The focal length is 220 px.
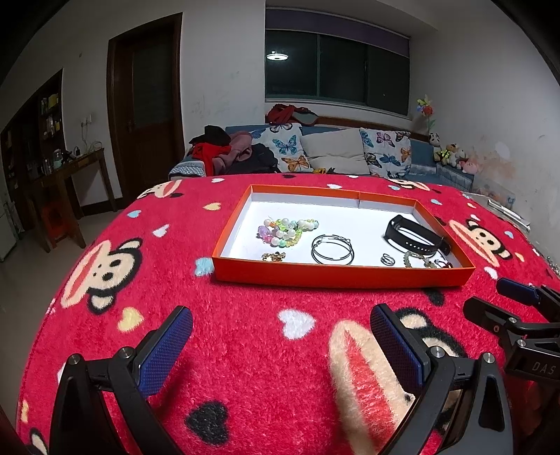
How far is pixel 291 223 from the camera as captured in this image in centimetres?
26.6

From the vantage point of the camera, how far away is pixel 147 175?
6.535ft

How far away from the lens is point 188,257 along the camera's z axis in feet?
0.79

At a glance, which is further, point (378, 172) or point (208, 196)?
point (378, 172)

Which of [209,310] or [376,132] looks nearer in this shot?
[209,310]

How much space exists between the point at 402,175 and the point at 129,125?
289.1cm

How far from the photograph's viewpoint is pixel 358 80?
207.4 cm

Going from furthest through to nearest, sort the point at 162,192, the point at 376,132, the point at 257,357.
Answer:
the point at 376,132 → the point at 162,192 → the point at 257,357

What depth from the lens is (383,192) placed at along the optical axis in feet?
1.40

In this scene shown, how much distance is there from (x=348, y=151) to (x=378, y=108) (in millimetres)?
1373

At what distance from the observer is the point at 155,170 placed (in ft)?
6.52

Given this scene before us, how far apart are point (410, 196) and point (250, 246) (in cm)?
38.4

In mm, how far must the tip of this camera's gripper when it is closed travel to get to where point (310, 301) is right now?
69

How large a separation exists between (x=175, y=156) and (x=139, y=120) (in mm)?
649

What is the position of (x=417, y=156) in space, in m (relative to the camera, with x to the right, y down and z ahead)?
(1.461, -0.931, 1.818)

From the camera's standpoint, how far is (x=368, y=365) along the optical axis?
0.14 metres

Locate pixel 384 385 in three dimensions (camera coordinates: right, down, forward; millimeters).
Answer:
(77, 104, 119)

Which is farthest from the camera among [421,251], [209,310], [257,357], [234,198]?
[234,198]

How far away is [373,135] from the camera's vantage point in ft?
5.49

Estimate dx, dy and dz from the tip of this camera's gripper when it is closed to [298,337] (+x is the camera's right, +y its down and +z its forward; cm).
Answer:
(1.4, 4.0, 2.9)

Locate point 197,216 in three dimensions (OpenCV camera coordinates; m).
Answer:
(-0.134, -0.044, 0.328)

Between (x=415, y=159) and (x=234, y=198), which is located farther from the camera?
(x=415, y=159)

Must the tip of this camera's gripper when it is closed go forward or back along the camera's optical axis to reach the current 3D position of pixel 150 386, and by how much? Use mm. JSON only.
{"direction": "back", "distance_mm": 76}

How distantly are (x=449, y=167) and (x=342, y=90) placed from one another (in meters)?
1.61

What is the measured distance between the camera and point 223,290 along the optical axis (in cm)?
20.1

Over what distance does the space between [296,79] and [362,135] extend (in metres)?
1.19

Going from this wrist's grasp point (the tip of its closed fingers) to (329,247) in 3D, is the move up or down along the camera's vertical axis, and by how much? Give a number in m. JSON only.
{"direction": "up", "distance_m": 0.030}
